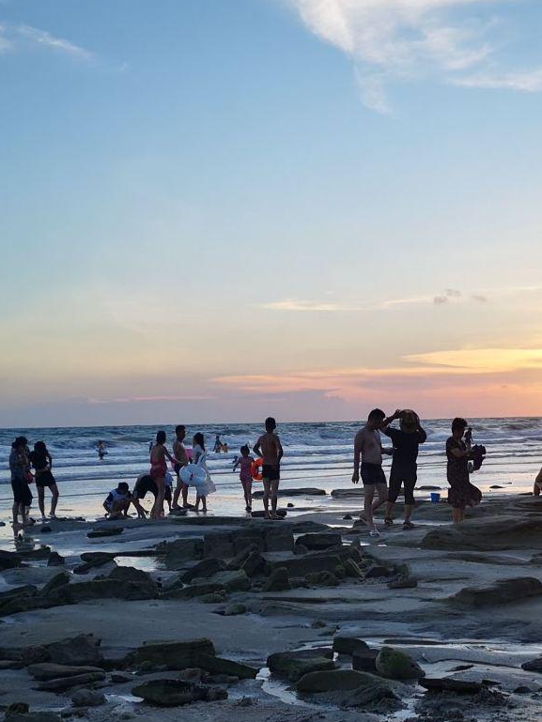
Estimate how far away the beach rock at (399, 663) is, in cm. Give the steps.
Opposite edges: (374, 660), (424, 672)
Actual span ≈ 36.3 cm
Span in the image = sqrt((424 - 374)^2 + (672 - 660)^2) = 51 px
Focal length ≈ 1060 px
Depth = focal length * actual span / span in the image = 1060 * 36.3 / 51 = 754.5 cm
